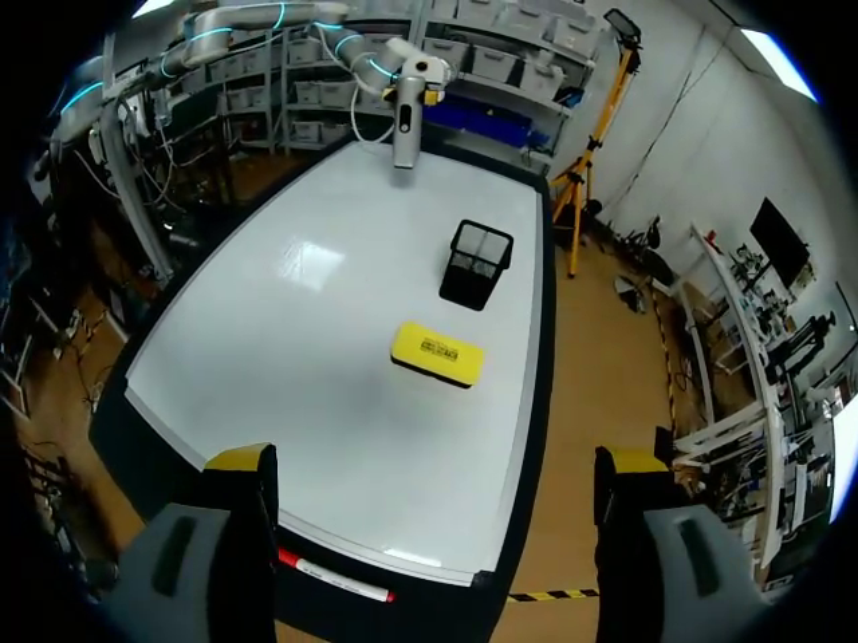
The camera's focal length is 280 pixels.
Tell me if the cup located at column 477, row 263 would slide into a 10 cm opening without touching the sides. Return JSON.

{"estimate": true}

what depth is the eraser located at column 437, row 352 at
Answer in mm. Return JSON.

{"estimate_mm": 342}

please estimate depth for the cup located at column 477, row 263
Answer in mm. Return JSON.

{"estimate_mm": 346}

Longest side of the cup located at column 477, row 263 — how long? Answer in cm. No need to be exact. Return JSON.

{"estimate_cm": 12}

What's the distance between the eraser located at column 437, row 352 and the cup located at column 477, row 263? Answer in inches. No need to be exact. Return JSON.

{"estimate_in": 5}

